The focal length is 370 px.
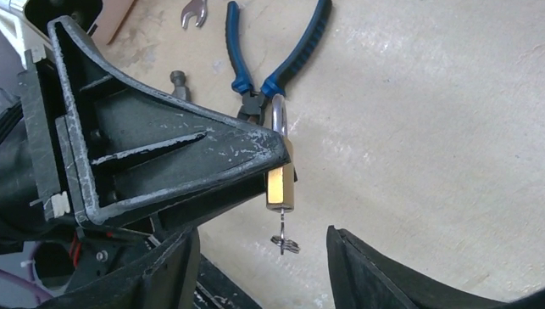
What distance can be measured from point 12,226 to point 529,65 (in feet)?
1.159

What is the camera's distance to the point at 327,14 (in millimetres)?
353

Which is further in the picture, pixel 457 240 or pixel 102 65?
pixel 457 240

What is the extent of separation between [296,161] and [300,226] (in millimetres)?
61

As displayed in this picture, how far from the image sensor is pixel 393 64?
1.071 feet

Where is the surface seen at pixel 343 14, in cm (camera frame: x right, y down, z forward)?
(6.8, -13.4, 35.6)

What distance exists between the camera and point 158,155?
0.160 metres

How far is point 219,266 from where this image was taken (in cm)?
37.1

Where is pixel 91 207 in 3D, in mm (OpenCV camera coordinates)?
(-69, 20, 139)

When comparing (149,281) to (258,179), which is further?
(258,179)

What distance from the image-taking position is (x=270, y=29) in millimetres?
390

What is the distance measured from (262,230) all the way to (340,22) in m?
0.214

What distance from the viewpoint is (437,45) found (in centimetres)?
31.2

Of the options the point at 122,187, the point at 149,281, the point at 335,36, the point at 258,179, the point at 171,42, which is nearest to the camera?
the point at 149,281

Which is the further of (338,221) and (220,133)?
(338,221)

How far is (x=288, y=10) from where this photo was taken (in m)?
0.383

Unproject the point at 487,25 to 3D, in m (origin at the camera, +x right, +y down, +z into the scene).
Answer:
(0.173, -0.103, 0.298)

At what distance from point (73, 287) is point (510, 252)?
0.462 metres

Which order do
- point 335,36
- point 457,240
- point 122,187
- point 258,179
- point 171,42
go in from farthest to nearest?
point 171,42
point 335,36
point 457,240
point 258,179
point 122,187

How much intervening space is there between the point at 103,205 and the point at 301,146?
232mm

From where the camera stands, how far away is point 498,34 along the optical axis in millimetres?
293

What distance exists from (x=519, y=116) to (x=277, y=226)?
0.218 m

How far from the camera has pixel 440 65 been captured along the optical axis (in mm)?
309
